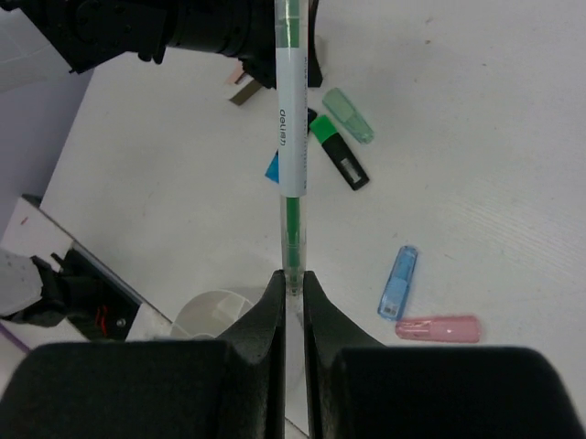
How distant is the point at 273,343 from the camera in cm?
7.8

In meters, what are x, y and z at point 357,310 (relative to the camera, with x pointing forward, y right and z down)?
(0.431, 0.069, 0.102)

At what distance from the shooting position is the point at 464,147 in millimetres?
398

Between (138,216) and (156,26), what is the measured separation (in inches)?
15.04

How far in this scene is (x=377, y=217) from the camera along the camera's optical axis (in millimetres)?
431

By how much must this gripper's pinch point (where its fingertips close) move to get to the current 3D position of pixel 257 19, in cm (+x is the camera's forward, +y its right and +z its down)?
(16.0, -3.5, -19.6)

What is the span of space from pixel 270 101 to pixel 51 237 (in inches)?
19.46

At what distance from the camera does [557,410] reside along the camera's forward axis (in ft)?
0.10

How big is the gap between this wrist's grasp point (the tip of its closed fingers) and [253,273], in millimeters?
353

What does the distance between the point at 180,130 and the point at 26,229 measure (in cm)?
40.4

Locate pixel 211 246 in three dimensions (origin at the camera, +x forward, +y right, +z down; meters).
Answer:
(0.527, -0.130, 0.031)

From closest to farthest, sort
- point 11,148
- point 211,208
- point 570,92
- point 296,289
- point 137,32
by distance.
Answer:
point 296,289 → point 137,32 → point 570,92 → point 211,208 → point 11,148

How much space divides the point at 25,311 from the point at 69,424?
0.58 metres

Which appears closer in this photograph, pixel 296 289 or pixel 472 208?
pixel 296 289

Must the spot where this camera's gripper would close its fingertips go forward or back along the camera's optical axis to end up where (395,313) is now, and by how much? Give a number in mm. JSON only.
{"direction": "forward", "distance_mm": 251}

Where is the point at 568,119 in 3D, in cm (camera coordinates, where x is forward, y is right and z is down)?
(36.0, 27.1, -10.7)

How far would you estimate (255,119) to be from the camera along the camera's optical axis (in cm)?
51.4

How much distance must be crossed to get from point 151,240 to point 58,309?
0.16m

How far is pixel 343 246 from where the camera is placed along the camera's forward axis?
445mm

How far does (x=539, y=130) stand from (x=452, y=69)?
0.381 feet

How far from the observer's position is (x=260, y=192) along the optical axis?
0.50m

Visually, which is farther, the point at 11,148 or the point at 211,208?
the point at 11,148

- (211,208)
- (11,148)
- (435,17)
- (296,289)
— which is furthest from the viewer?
(11,148)

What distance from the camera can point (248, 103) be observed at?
1.710ft

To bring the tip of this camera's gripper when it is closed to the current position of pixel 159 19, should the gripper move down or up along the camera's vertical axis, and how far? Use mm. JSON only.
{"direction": "up", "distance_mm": 173}

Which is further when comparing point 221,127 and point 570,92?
point 221,127

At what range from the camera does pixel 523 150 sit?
0.37m
